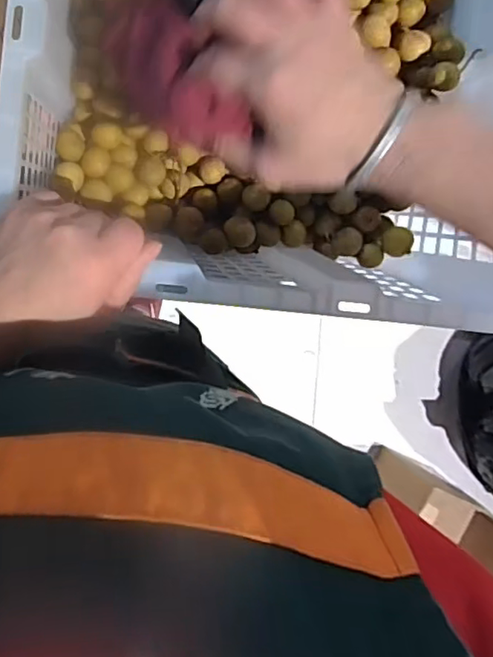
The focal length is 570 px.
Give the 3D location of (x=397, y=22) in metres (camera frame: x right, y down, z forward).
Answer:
(0.114, -0.240, 0.429)

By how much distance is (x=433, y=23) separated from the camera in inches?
17.56

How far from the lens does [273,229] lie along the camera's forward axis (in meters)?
0.473

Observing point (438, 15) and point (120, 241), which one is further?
point (438, 15)

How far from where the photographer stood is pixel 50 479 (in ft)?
0.689

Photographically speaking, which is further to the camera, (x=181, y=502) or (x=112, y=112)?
(x=112, y=112)

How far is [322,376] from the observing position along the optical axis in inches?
58.82

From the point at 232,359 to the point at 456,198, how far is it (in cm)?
118.2

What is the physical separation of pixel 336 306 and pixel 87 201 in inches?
8.34

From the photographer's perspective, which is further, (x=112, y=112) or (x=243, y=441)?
(x=112, y=112)

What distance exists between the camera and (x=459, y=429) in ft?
5.292

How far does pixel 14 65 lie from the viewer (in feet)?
0.961

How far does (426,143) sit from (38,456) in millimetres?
230

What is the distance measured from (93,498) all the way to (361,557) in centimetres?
9.2

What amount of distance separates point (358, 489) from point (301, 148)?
0.163 m

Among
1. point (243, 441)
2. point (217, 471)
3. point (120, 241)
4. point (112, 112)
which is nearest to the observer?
point (217, 471)

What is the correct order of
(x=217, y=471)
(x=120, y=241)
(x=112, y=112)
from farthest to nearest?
(x=112, y=112)
(x=120, y=241)
(x=217, y=471)

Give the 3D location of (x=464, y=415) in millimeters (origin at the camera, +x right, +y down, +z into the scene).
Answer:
(507, 181, 1596)

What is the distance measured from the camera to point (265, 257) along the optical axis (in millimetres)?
471

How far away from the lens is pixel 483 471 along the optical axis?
1551 millimetres

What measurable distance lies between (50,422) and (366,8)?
37.1 cm

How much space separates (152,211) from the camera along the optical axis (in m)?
0.460

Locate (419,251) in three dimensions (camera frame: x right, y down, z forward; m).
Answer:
(0.132, -0.070, 0.486)
